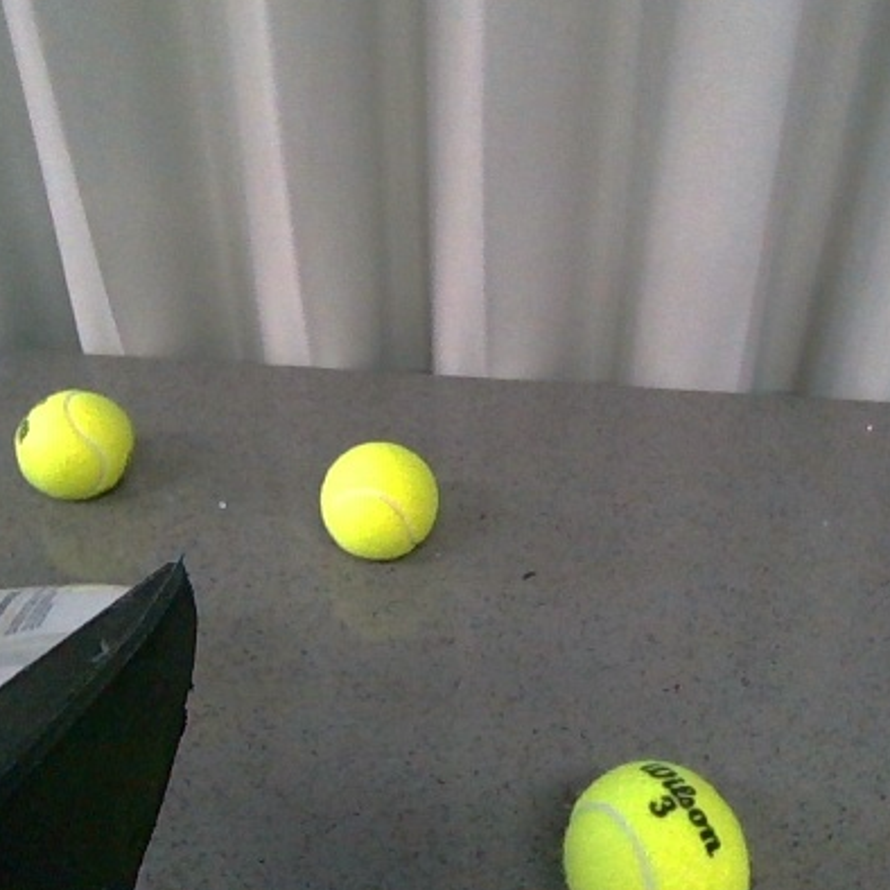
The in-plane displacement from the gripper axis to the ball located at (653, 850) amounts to 5.1 cm right and 22.3 cm down.
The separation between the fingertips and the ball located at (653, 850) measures 25.6 cm.
